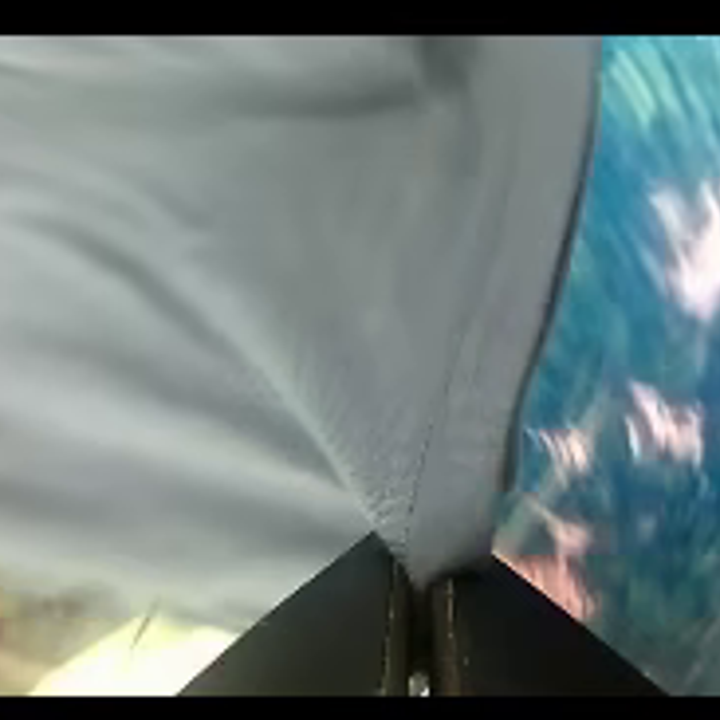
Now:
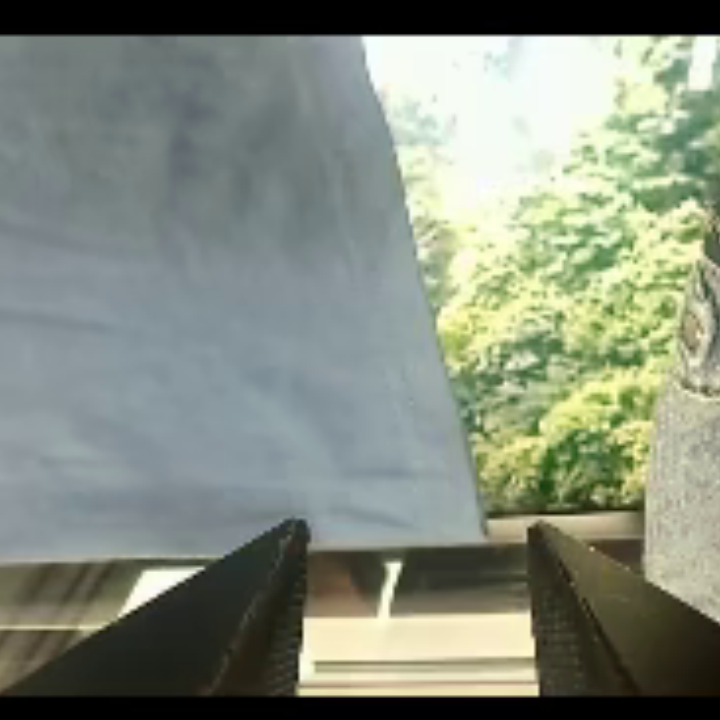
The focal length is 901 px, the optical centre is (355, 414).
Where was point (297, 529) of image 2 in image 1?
on the gripper
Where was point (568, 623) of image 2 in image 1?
on the gripper
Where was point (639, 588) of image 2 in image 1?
on the gripper
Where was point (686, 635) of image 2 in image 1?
on the gripper
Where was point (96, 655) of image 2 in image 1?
on the gripper
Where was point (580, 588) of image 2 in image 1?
on the gripper
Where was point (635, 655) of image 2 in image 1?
on the gripper
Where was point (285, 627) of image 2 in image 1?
on the gripper
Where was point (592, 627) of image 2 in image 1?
on the gripper
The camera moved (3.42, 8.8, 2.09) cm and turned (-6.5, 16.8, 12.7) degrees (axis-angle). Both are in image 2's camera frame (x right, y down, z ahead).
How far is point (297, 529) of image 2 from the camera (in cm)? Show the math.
Same point in image 1: it moves with the camera, so can't triangulate
Depth by eye: about 16.0 cm
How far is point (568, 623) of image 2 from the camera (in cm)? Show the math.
Same point in image 1: it moves with the camera, so can't triangulate
Depth by eye: about 13.9 cm
